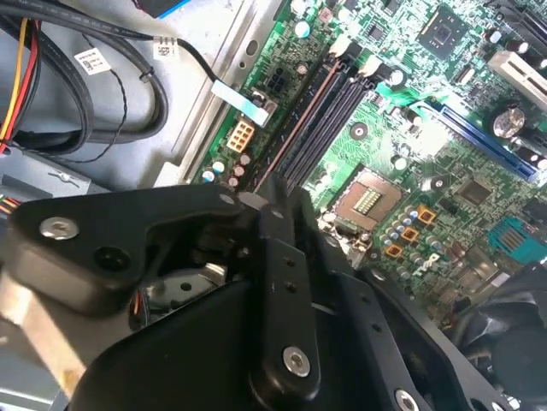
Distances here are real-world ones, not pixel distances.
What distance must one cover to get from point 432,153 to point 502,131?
45mm

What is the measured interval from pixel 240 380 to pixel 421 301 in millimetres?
281

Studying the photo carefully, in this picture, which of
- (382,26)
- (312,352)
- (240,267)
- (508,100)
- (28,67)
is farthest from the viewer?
(508,100)

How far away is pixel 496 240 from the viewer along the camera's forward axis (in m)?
0.261

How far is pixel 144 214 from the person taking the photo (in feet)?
0.275

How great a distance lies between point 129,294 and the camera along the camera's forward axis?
0.067m

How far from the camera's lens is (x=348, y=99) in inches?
8.15

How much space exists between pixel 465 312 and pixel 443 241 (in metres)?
0.056

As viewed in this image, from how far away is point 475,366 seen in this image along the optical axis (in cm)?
22.5

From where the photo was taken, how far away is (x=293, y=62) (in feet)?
0.656

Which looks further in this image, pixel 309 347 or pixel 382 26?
pixel 382 26

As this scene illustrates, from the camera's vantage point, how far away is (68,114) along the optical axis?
219 mm

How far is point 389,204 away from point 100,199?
21.0cm

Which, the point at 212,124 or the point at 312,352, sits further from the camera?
the point at 212,124

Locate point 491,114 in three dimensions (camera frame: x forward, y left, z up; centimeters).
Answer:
(22.0, -14.4, 6.0)

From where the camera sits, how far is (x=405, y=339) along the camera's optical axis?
9.5cm

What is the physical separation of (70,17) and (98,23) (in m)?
0.013

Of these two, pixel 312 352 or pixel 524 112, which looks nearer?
pixel 312 352

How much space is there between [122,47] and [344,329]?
190mm

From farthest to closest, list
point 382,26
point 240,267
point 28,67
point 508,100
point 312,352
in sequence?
point 508,100, point 382,26, point 28,67, point 240,267, point 312,352

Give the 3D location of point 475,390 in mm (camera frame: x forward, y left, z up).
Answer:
(79, -48, -44)

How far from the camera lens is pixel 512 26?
193 millimetres

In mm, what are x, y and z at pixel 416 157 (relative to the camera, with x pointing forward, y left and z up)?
(233, -100, 33)
